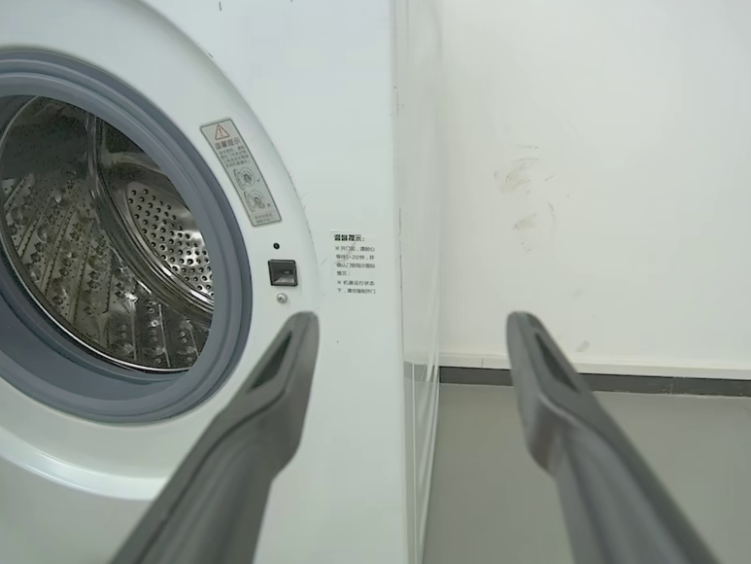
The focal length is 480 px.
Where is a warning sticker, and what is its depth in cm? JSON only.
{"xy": [220, 132], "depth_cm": 35.4}
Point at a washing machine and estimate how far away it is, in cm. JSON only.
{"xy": [60, 325], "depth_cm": 56.4}
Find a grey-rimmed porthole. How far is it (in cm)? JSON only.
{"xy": [78, 242], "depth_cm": 73.8}
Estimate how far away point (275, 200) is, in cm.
36.9
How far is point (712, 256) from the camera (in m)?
0.925
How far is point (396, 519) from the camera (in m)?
0.464
